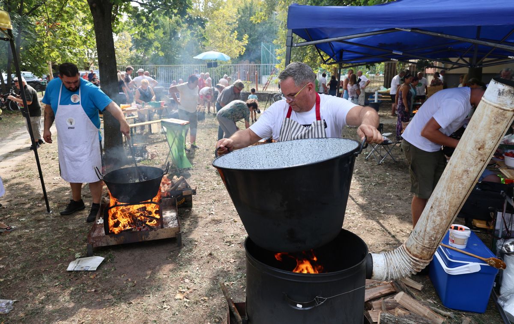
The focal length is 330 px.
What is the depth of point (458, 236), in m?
3.06
